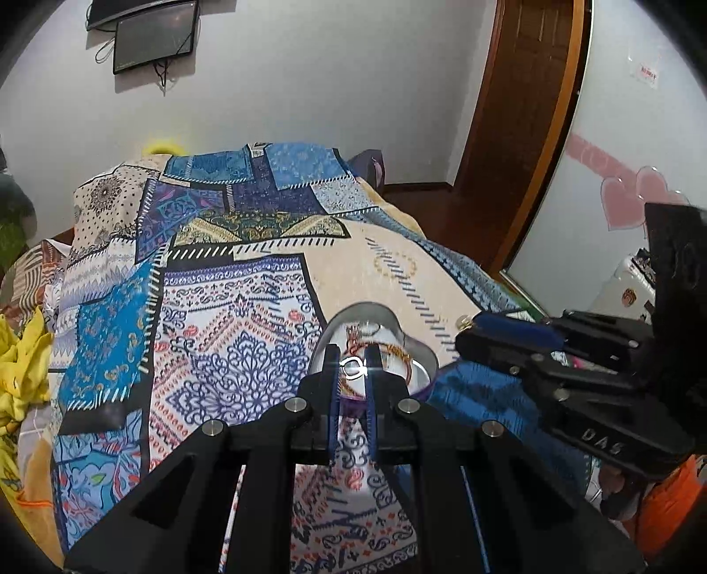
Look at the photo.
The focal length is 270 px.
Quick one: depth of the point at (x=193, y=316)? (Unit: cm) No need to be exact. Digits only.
24

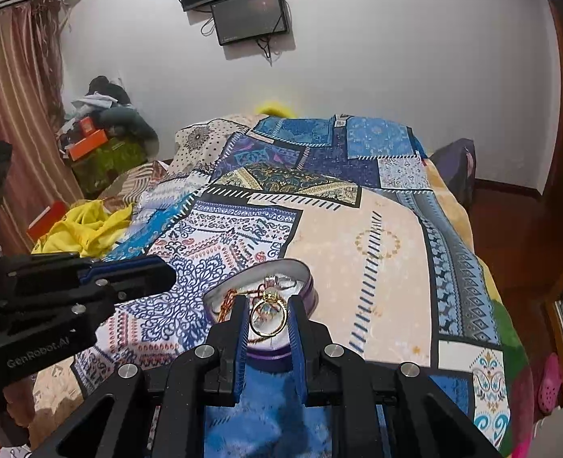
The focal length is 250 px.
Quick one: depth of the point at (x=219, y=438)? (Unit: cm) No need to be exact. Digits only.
13

